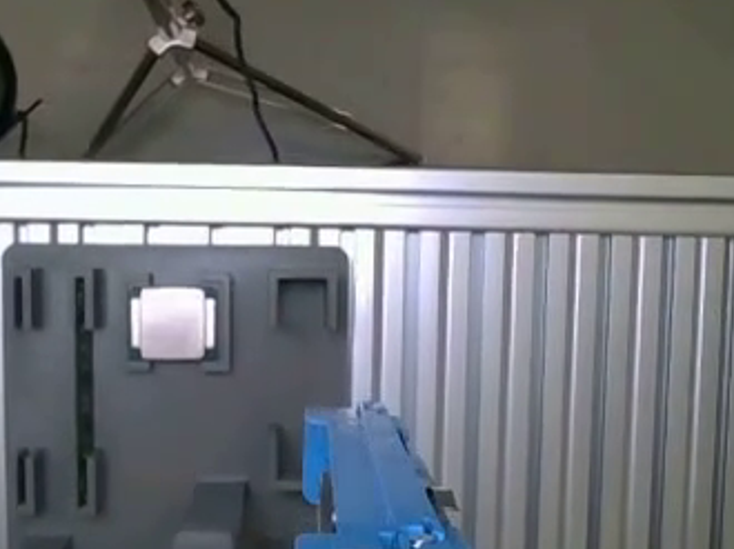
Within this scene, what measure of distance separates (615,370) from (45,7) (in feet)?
3.55

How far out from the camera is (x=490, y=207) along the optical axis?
1.843ft

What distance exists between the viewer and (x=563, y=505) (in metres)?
0.56

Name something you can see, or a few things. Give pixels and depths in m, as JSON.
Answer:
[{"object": "small square chip", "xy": [172, 325], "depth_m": 0.506}, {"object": "grey holder", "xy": [174, 463], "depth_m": 0.513}, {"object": "ribbed counter", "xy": [659, 418], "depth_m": 0.566}]

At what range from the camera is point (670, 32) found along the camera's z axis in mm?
1437

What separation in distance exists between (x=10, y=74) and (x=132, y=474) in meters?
0.93

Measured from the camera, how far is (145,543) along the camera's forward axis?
1.665ft

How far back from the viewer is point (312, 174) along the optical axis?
0.54 meters

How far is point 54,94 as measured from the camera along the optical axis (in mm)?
1300

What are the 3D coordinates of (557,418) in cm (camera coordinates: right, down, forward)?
(11.9, 9.1, 55.7)

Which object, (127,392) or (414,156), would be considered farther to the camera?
(414,156)

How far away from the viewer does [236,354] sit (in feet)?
1.70

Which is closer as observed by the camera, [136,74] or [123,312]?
[123,312]

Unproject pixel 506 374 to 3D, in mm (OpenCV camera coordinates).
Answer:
(86, 63, 558)

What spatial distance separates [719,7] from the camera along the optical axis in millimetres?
1449

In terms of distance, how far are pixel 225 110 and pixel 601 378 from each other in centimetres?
89.5

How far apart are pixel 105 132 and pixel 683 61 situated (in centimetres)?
90.0

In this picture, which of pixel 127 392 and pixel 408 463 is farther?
pixel 127 392
